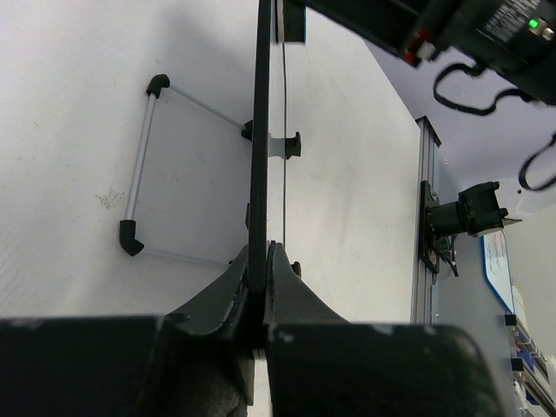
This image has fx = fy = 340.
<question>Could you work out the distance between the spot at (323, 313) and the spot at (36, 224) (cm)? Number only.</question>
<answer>20.5</answer>
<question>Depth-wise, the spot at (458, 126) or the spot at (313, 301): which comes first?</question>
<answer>spot at (313, 301)</answer>
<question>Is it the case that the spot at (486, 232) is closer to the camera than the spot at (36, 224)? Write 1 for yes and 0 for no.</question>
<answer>0</answer>
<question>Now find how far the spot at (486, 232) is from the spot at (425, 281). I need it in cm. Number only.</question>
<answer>13.8</answer>
